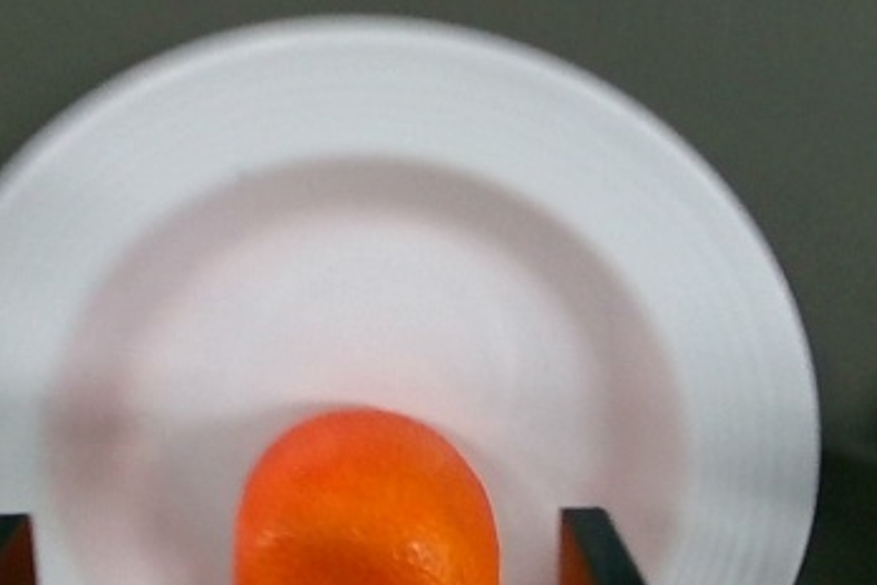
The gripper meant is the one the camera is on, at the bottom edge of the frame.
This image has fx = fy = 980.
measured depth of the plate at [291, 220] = 9.5 inches
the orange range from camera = 8.2 inches
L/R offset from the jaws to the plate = 0.3 inches left
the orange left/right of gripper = Right
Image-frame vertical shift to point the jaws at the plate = Up
